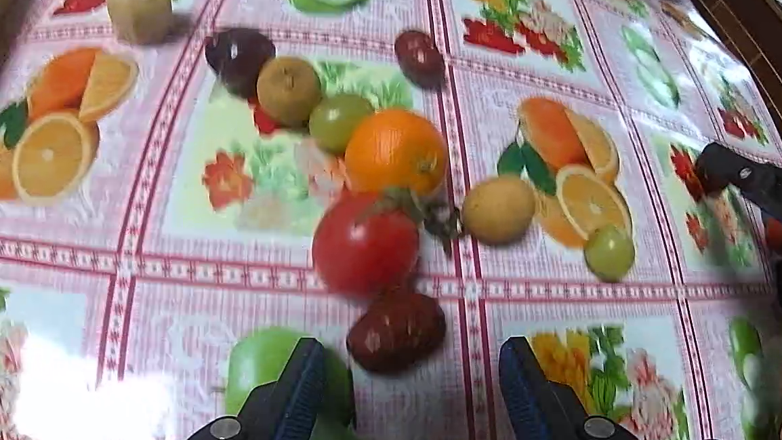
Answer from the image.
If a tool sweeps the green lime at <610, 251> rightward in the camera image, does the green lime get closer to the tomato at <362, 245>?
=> no
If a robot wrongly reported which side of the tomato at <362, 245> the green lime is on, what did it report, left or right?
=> left
